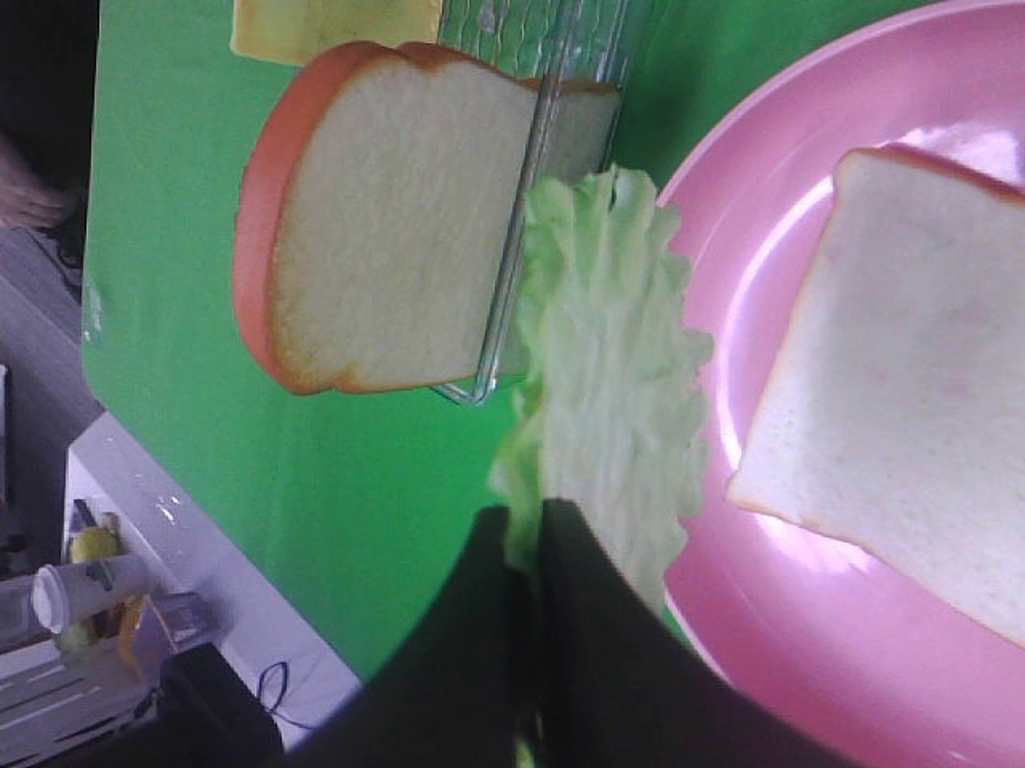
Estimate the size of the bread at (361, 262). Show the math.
Real size ≈ 9.4 cm
Endpoints: (334, 386), (411, 44)
Size in the image = √((411 − 334)² + (386 − 44)²) = 351 px
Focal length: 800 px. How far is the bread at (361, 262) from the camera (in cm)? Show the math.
Distance = focal length × real size ÷ size in the image = 800 × 9.4 ÷ 351 = 21.4 cm
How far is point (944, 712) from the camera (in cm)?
21.8
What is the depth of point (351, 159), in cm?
19.8
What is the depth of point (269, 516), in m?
0.463
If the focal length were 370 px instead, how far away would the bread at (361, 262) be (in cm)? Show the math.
Distance = focal length × real size ÷ size in the image = 370 × 9.4 ÷ 351 = 9.9 cm
